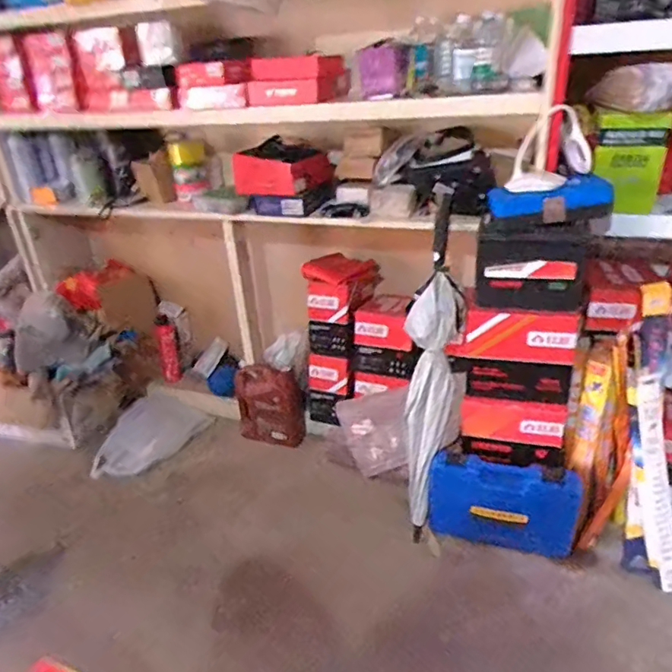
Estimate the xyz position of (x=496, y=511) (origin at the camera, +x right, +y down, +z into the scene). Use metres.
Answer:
(0.434, 0.477, 1.449)

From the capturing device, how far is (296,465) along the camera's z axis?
1.885 metres

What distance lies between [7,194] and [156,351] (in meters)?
0.919

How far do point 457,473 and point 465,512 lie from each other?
0.379ft

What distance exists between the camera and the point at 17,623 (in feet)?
5.186

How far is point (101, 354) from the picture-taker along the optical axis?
2.063 metres

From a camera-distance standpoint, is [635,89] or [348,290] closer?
[635,89]

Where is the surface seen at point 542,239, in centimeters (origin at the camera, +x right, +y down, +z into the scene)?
(47.4, -22.1, 122.5)

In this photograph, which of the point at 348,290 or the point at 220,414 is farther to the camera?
the point at 220,414

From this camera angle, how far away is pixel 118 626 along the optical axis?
64.12 inches

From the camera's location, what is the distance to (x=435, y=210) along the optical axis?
1431 millimetres

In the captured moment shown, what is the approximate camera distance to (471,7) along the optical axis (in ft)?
5.226

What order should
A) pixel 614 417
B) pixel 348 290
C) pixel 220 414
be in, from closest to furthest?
pixel 614 417 → pixel 348 290 → pixel 220 414

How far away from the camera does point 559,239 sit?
47.77 inches

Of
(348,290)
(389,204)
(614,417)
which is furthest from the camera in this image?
(348,290)

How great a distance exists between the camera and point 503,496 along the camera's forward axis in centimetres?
147.1

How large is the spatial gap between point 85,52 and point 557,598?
2426 millimetres

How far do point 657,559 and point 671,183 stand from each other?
0.959m

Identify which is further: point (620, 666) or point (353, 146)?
point (353, 146)

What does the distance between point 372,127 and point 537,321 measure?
760 millimetres

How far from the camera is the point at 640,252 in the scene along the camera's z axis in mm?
1513

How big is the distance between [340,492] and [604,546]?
78.8cm

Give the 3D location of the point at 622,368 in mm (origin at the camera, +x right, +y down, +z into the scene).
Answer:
(687, 77, 1278)
